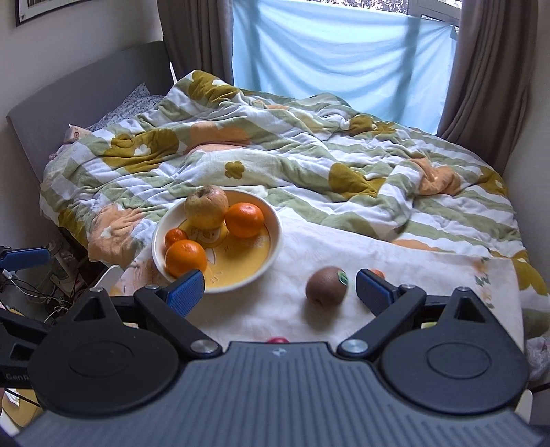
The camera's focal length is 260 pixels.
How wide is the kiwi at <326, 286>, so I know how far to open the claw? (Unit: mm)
Something like 50 mm.

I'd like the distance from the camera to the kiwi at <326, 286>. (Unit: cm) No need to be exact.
Estimated at 30 cm.

